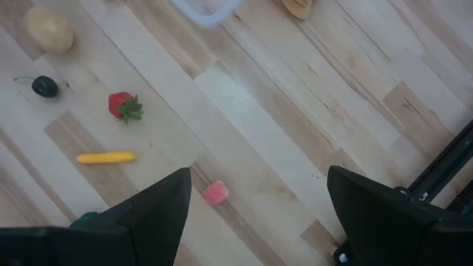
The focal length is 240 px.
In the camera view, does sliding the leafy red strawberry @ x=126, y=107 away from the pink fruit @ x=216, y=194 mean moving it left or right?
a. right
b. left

b

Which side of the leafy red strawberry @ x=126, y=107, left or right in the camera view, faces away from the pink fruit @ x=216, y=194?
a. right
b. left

b

